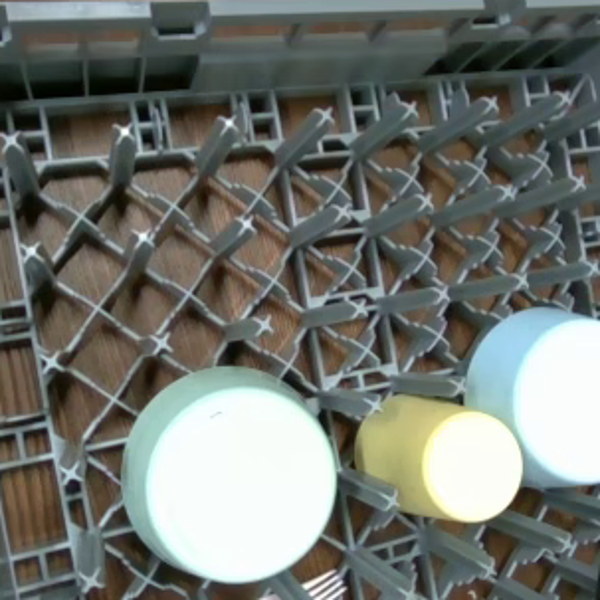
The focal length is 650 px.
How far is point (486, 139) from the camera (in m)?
0.460
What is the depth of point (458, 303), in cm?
45.5
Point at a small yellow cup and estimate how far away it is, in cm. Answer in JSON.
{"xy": [438, 446], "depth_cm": 33.4}
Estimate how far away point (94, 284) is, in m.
0.396
